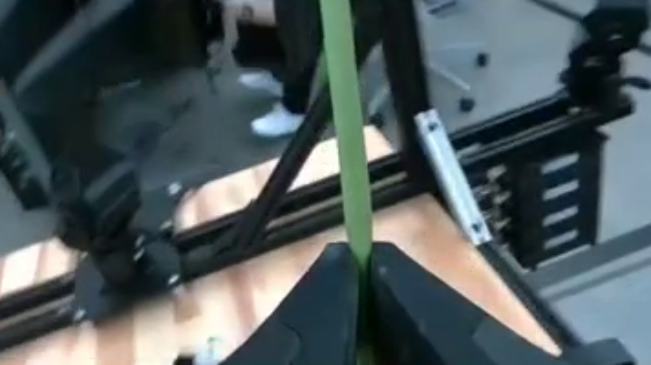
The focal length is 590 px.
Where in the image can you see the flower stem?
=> (339, 35)
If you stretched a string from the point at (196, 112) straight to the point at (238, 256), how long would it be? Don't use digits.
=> eighty-nine inches
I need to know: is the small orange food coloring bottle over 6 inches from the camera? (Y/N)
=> not in view
